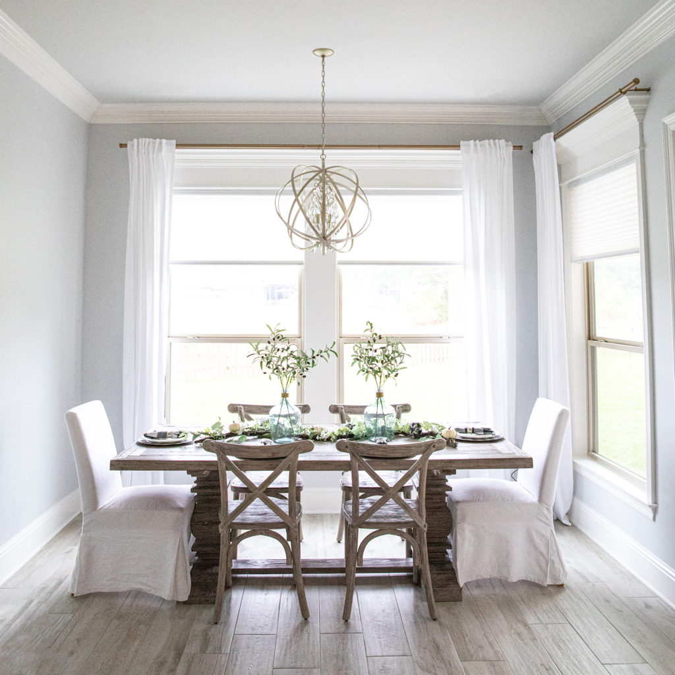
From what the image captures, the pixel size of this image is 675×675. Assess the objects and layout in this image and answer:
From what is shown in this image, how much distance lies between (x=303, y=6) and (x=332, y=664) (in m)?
2.94

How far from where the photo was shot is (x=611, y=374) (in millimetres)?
3631

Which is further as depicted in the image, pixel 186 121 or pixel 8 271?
pixel 186 121

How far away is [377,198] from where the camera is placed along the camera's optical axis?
4238 mm

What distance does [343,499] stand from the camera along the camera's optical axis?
11.3 ft

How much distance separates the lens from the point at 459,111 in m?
4.12

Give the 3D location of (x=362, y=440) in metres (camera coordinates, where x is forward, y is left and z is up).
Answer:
(2.96, -0.13, -0.53)

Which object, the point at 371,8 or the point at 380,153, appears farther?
the point at 380,153

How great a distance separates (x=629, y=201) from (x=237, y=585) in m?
2.99

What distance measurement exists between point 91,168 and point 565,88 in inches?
130

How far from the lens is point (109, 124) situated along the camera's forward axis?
13.6ft

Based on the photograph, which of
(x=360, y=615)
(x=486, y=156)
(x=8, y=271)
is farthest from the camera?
(x=486, y=156)

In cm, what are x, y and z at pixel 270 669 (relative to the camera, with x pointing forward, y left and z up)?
(223, 26, -130)

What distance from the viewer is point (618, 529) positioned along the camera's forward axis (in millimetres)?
3297

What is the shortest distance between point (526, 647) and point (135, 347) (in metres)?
2.98

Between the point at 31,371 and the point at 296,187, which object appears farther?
the point at 296,187

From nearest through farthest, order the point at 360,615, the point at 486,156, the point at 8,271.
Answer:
the point at 360,615, the point at 8,271, the point at 486,156

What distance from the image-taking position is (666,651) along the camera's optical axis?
233cm

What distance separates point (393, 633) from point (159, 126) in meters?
3.64

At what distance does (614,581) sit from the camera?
2.98 m

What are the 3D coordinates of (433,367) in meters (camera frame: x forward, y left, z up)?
(4.35, -0.73, -0.23)

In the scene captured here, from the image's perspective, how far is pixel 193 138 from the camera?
4152mm

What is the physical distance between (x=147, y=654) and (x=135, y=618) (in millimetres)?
317
